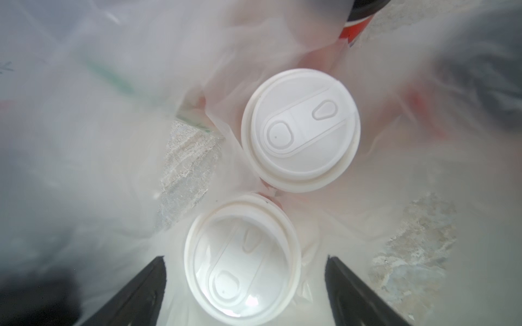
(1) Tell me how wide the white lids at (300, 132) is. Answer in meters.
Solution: The white lids at (300, 132): about 0.089 m.
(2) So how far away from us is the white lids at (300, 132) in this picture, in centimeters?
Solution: Roughly 13.7 cm from the viewpoint.
